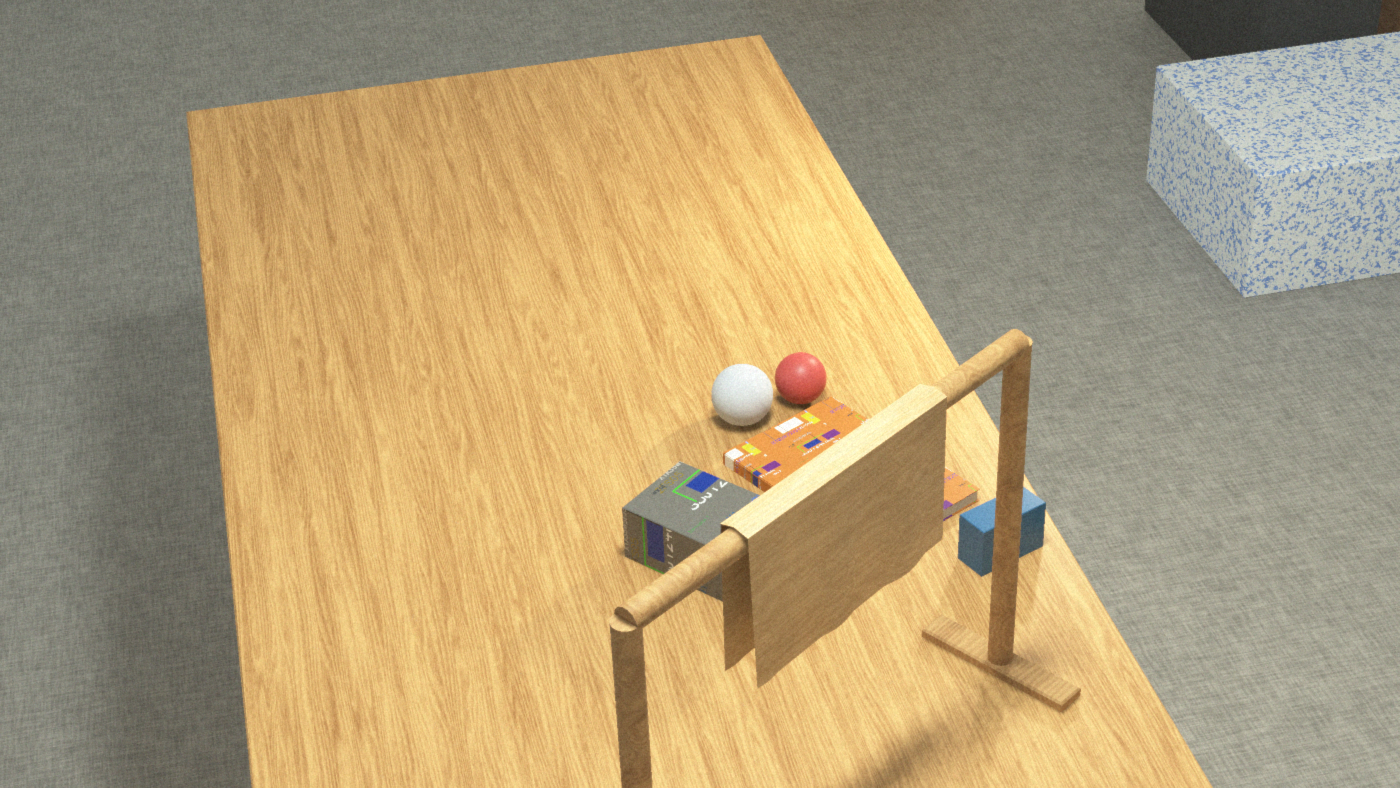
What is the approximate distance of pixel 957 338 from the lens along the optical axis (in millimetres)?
3846

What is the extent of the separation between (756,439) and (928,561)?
25.5 centimetres

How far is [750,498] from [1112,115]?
99.54 inches

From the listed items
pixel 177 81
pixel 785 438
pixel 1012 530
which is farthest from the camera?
pixel 177 81

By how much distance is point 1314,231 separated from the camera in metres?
3.87

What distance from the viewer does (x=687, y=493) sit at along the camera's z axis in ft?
7.22

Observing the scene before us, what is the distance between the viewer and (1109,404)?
3.67 meters

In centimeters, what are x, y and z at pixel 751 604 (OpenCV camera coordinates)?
(4.0, 16.4, 173.0)

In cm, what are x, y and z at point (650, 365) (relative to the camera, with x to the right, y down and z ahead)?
(-5.6, -3.2, 250.3)

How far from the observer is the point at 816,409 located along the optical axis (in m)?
2.40

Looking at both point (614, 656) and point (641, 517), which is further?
point (641, 517)

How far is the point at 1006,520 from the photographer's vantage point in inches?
77.06

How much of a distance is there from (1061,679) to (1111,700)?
0.159ft

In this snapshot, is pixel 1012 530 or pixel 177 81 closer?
pixel 1012 530

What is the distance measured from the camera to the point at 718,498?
2192 mm

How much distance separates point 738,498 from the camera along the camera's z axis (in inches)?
86.25

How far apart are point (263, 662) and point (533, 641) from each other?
10.09 inches

